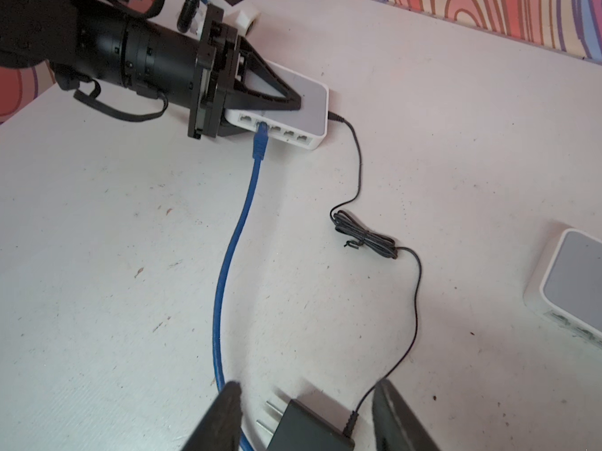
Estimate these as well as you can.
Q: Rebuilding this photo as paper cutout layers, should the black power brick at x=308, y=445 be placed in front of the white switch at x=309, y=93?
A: yes
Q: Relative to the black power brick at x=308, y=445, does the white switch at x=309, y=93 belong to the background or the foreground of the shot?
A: the background
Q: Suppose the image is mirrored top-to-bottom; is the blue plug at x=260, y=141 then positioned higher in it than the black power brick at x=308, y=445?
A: no
